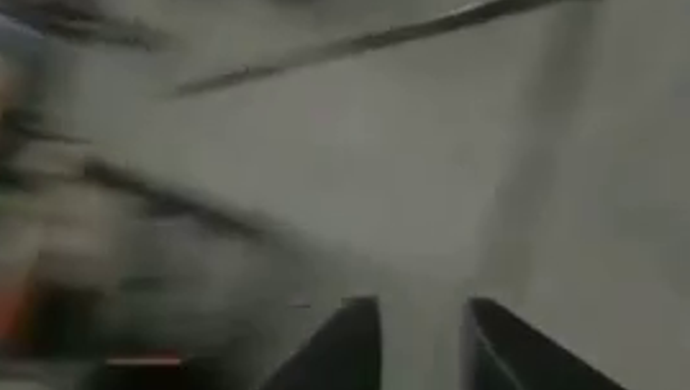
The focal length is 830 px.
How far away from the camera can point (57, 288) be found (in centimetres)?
299.5

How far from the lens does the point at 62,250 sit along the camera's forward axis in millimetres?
3048

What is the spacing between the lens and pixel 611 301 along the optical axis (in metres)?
1.71

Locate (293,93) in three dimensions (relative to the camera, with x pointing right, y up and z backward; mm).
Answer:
(-234, 464, -3831)

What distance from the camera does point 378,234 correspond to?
2679 millimetres

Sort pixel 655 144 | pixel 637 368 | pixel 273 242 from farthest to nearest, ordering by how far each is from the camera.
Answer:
pixel 273 242 → pixel 655 144 → pixel 637 368

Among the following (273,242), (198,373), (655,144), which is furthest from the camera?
(273,242)

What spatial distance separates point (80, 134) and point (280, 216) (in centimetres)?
123.8

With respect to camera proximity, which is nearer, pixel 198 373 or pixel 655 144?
pixel 655 144

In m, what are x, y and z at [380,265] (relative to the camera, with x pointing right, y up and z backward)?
(0.113, -0.222, -2.608)

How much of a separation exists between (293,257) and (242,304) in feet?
0.90

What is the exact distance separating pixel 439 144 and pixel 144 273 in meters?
1.28

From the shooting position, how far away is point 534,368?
3.24 inches

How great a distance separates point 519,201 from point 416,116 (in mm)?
746

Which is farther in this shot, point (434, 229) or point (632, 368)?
point (434, 229)

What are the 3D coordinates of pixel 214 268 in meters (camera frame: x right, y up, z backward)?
(-0.507, -0.285, -3.243)

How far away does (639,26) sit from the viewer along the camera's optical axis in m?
1.96

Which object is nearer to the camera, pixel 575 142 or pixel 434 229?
pixel 575 142

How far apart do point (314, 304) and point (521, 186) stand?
1025 millimetres

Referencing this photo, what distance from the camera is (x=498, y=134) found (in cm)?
230.9

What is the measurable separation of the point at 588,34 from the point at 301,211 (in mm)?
1484

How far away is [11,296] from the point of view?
2.91 m

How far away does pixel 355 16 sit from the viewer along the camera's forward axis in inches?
140.95
